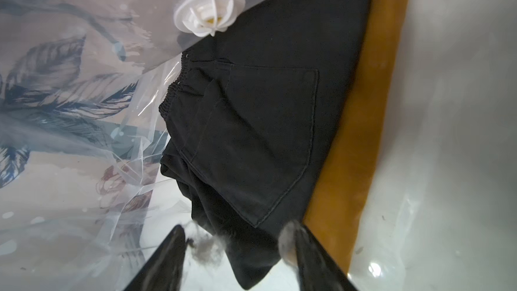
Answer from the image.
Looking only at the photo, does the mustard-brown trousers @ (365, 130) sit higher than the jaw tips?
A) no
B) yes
B
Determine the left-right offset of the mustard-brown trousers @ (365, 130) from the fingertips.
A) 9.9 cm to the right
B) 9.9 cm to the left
A
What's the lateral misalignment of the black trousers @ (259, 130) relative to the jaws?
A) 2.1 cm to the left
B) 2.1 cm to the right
B
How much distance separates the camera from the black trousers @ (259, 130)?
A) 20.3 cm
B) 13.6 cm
A
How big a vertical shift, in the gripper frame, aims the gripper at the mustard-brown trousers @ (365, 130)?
1.3 cm up.
